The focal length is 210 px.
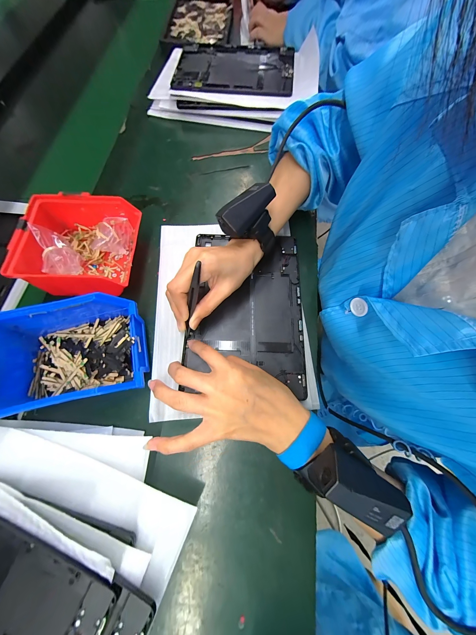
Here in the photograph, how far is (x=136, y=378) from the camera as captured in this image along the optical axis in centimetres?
23.1

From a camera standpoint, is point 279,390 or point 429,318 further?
point 279,390

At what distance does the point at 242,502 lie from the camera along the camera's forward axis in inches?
8.86

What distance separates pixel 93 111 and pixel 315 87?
0.455m

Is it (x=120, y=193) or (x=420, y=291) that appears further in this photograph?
(x=120, y=193)

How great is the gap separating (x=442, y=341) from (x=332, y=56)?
577mm

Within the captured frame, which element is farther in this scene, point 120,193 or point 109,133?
point 109,133

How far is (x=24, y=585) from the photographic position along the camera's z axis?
172 mm

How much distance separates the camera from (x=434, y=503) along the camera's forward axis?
18.8cm

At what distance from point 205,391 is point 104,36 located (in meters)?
1.187

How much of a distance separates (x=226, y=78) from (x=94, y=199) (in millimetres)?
378

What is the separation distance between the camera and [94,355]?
24.5 centimetres

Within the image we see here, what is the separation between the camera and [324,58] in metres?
0.414

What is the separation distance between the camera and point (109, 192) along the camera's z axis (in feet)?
1.160

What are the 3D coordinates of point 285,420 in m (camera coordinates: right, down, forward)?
(0.045, 0.098, 0.199)

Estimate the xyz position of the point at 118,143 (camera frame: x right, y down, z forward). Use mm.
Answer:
(-226, -331, 398)

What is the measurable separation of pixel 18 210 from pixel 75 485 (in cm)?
46.0

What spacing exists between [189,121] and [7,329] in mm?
480

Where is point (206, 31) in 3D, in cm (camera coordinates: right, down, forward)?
(-7.8, -70.1, 51.5)

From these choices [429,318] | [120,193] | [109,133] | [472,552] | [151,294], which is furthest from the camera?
[109,133]

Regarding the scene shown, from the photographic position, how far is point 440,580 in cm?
15.9

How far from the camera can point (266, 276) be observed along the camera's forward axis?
1.014ft

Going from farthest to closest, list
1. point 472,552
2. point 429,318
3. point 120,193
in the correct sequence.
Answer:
point 120,193 → point 472,552 → point 429,318
